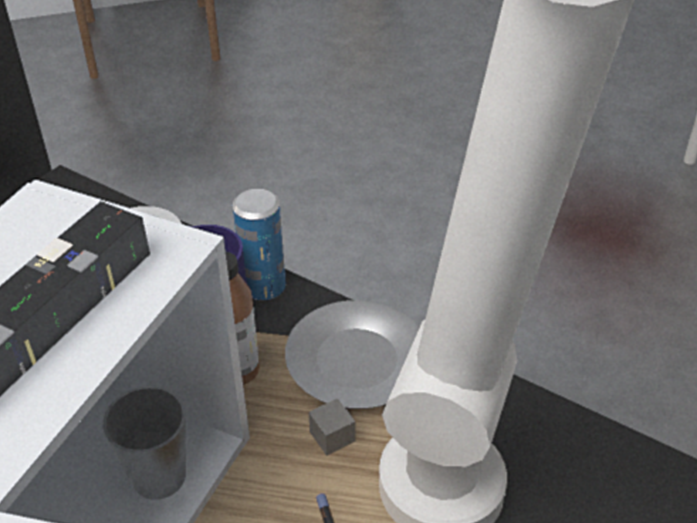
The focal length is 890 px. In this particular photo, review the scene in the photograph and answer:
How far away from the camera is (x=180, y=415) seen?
827 mm

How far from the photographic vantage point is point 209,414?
2.950ft

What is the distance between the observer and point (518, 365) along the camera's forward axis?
5.990 feet

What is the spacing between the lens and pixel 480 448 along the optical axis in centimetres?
73.1

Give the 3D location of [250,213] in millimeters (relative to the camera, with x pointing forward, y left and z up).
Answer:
(977, 108, 52)

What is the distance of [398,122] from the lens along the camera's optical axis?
8.133 feet

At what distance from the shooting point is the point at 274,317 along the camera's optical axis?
104.6cm

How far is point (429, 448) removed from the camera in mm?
756

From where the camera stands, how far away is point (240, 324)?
2.986ft

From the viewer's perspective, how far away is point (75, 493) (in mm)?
853

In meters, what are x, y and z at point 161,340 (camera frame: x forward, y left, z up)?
(0.852, 0.181, -0.076)

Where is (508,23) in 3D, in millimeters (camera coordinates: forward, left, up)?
(517, -91, 136)
